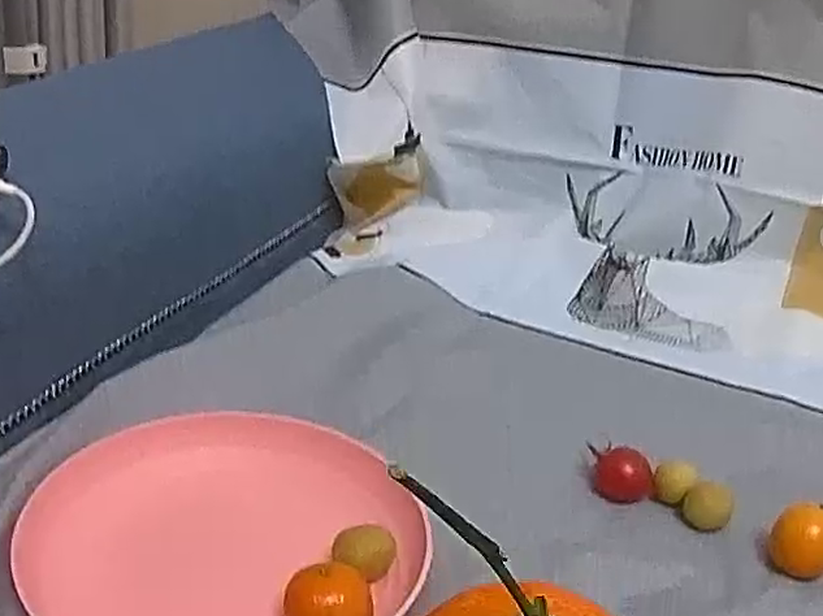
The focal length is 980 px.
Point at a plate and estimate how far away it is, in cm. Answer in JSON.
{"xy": [159, 552], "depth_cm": 44.2}
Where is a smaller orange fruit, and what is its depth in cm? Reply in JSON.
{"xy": [325, 606], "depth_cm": 39.8}
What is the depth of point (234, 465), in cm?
50.0
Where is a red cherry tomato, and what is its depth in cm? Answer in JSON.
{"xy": [622, 476], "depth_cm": 53.1}
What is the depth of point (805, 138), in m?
0.711
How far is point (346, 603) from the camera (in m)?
0.401
